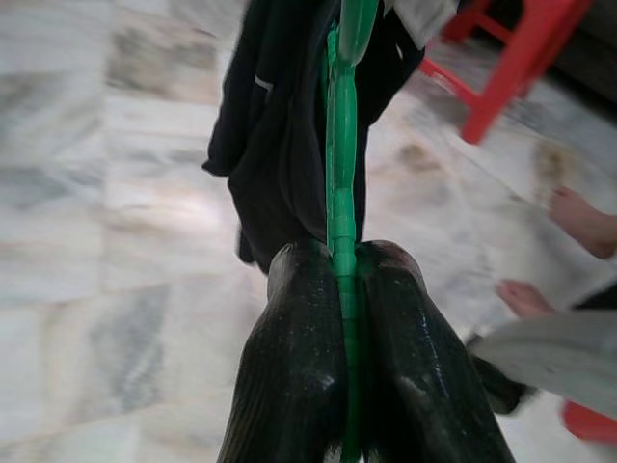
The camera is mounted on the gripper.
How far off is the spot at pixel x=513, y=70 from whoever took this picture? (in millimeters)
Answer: 975 millimeters.
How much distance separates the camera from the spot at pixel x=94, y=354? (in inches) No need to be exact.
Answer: Maybe 32 inches.
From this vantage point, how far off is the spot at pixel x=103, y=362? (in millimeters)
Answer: The depth is 807 millimeters.
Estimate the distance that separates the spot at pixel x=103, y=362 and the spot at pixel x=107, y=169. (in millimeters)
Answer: They're about 471 millimeters apart.
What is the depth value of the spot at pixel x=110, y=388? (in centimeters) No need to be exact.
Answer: It's about 79 centimeters away.
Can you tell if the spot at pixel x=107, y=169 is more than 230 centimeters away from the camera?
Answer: no
